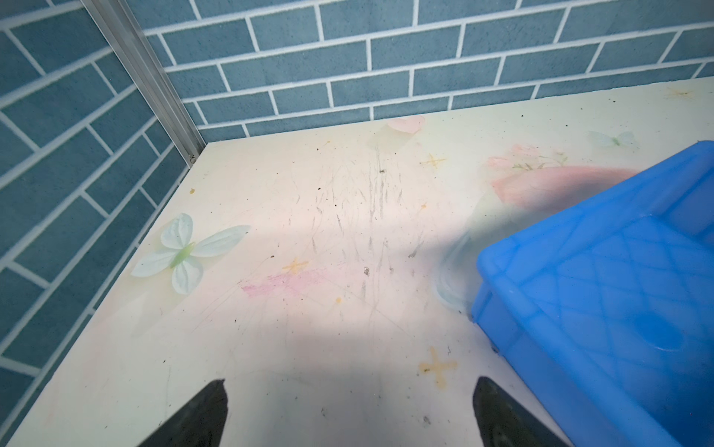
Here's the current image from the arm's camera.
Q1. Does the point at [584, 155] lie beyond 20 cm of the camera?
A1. Yes

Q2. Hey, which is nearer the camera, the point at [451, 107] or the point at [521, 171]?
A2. The point at [521, 171]

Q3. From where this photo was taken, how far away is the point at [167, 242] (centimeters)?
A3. 27.1 cm

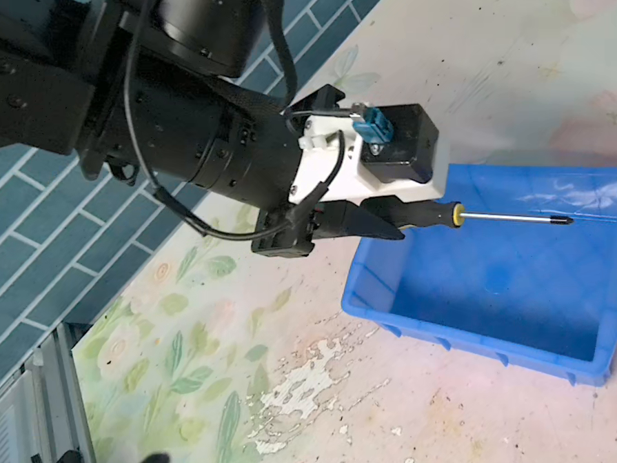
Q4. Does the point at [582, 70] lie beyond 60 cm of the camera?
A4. No

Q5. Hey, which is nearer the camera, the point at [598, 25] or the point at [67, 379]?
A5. The point at [598, 25]

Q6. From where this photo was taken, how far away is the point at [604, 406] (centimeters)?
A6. 28.0 cm

